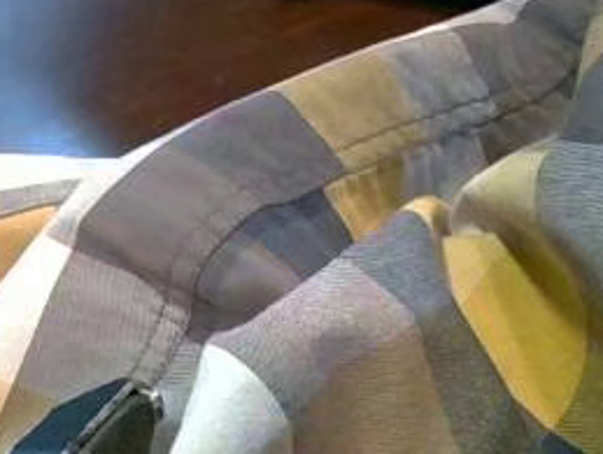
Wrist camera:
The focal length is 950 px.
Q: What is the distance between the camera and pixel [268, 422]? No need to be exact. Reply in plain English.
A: Pixel [268, 422] appears at a camera distance of 173 millimetres.
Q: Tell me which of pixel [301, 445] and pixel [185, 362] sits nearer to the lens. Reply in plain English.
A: Between pixel [301, 445] and pixel [185, 362], the lens is nearest to pixel [301, 445].
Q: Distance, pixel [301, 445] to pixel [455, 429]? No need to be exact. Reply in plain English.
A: The Euclidean distance from pixel [301, 445] to pixel [455, 429] measures 33 millimetres.
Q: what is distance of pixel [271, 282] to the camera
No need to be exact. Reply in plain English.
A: Pixel [271, 282] is at a depth of 229 millimetres.
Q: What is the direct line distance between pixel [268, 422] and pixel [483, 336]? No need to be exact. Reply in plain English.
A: Measured point to point, pixel [268, 422] and pixel [483, 336] are 53 millimetres apart.
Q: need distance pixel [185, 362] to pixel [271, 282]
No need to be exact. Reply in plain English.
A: Straight-line distance, pixel [185, 362] to pixel [271, 282]: 29 millimetres.
